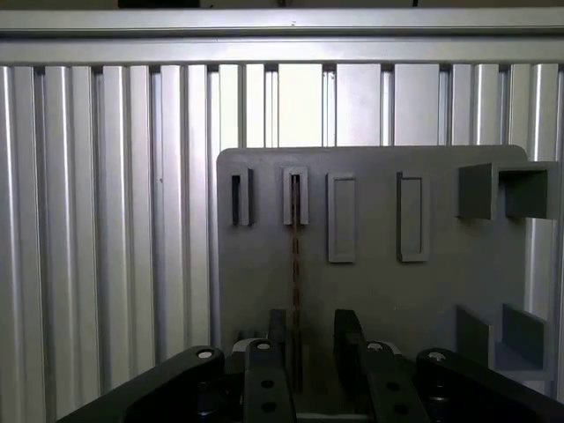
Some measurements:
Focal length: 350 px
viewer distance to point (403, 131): 0.234 metres
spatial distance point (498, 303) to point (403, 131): 0.133 metres
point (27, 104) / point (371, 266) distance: 0.259 metres
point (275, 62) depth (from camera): 0.234 metres
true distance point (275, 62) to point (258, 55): 0.012 metres
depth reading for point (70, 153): 0.238 metres
